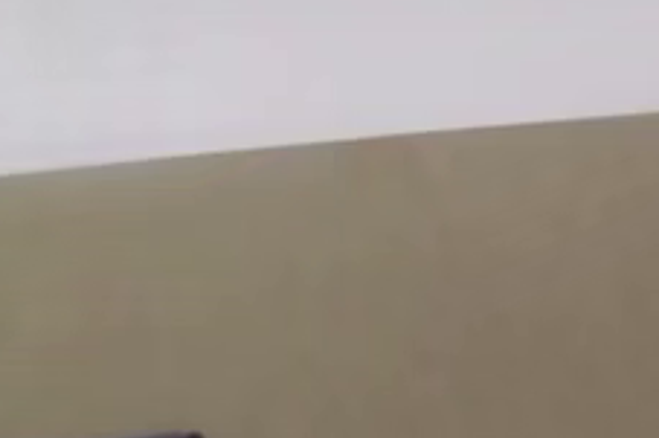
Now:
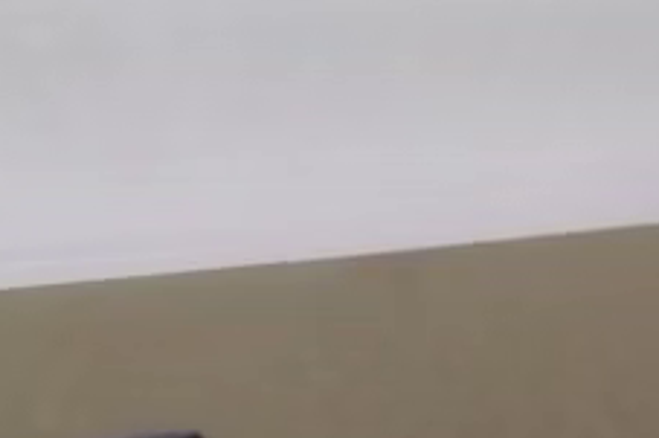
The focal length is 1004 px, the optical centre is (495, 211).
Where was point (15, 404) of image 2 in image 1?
[3, 302]
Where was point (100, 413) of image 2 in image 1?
[89, 309]
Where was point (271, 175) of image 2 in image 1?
[278, 63]
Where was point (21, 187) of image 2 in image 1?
[18, 80]
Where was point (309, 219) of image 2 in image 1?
[318, 108]
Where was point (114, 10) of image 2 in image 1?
out of view
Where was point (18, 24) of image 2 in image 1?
out of view
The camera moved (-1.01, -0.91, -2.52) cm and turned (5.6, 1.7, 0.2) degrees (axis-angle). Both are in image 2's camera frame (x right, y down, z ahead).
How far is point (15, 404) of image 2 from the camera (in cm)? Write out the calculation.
Same point in image 1: (3, 302)
Lens distortion: too large to triangulate
Depth ≈ 42.7 cm
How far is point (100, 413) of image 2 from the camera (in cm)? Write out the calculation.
Same point in image 1: (89, 309)
Lens distortion: too large to triangulate
Depth ≈ 44.2 cm
